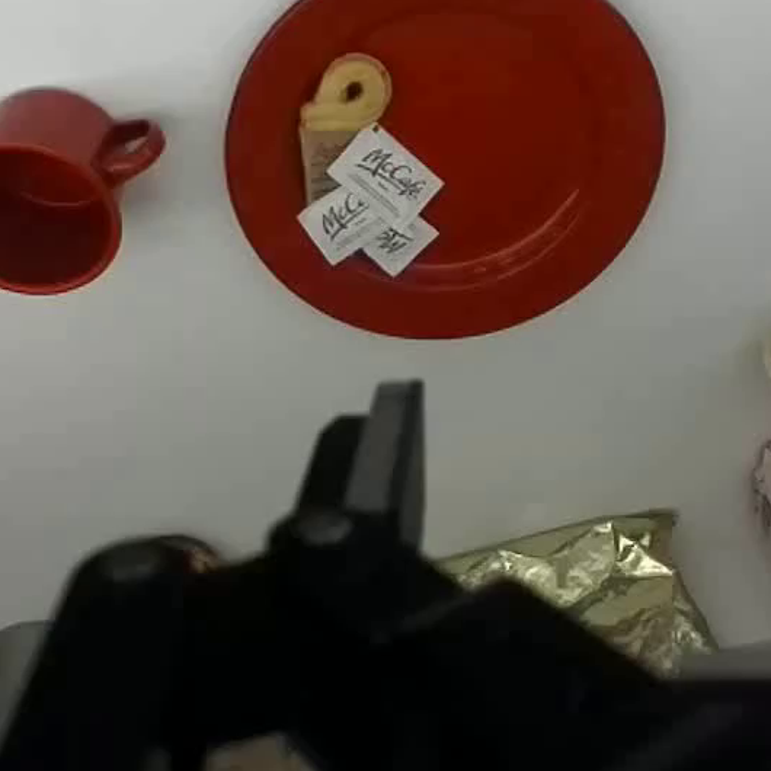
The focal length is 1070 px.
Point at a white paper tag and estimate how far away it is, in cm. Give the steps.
Position in the image: (376, 165)
Endpoints: (349, 145), (420, 208)
Span in pixels = √((420 - 349)² + (208 - 145)²) = 95 px
Real span ≈ 5.5 cm
Distance from the camera = focal length × real span / span in pixels = 1070 × 5.5 / 95 = 61.9 cm
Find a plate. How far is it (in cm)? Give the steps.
Position in the image: (525, 111)
Endpoints: (226, 141), (664, 141)
Span in pixels = 664 - 226 = 438 px
Real span ≈ 25.0 cm
Distance from the camera = focal length × real span / span in pixels = 1070 × 25.0 / 438 = 61.1 cm
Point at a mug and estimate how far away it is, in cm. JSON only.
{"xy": [26, 213], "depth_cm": 59.9}
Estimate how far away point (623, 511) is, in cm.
83.1
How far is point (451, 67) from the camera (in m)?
0.60
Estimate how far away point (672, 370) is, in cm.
75.5
